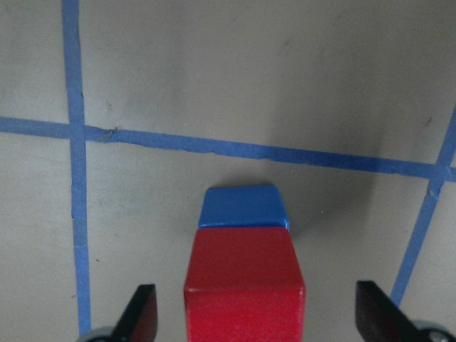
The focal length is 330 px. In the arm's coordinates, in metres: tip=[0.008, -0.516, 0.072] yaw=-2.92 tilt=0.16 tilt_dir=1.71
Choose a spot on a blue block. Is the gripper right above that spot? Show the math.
Blue block: at (246, 206)
Spot straight below the gripper: (253, 290)
Offset right in the image: about -0.002 m
Offset up in the image: about 0.027 m
Image right, in the arm's axes = (cos(yaw), sin(yaw)) = (cos(-2.92), sin(-2.92)) = (-0.976, -0.220)
Image up, in the arm's axes = (-sin(yaw), cos(yaw)) = (0.220, -0.976)
Move = offset right * image right + offset up * image up = -0.002 * (-0.976, -0.220) + 0.027 * (0.220, -0.976) = (0.008, -0.026) m
Goal = tip + move = (0.008, -0.516) + (0.008, -0.026) = (0.016, -0.542) m
Length of the move = sqrt(0.008^2 + (-0.026)^2) = 0.027 m
Lined up (within 0.02 m)? 0.027 >= 0.02, so no
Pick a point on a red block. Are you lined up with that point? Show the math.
Red block: at (244, 290)
Spot straight below the gripper: (253, 290)
Offset right in the image: about -0.005 m
Offset up in the image: about 0.017 m
Image right, in the arm's axes = (cos(yaw), sin(yaw)) = (cos(-2.92), sin(-2.92)) = (-0.976, -0.220)
Image up, in the arm's axes = (-sin(yaw), cos(yaw)) = (0.220, -0.976)
Move = offset right * image right + offset up * image up = -0.005 * (-0.976, -0.220) + 0.017 * (0.220, -0.976) = (0.009, -0.015) m
Goal = tip + move = (0.008, -0.516) + (0.009, -0.015) = (0.017, -0.531) m
Length of the move = sqrt(0.009^2 + (-0.015)^2) = 0.017 m
Lined up (within 0.02 m)? 0.017 < 0.02, so yes
